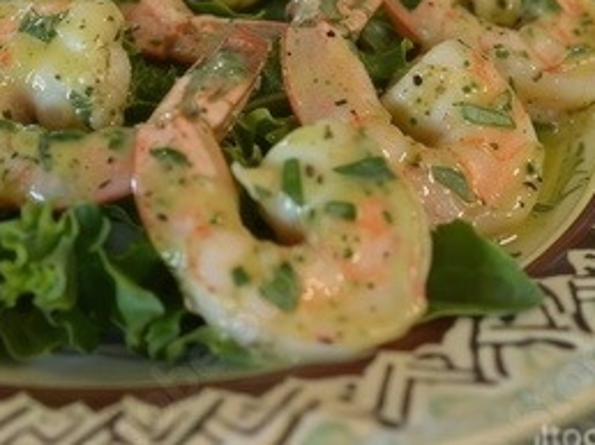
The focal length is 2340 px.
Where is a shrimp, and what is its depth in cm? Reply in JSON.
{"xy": [310, 217], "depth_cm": 39.6}
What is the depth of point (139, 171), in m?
0.401
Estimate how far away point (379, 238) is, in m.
0.393
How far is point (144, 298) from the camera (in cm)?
39.8
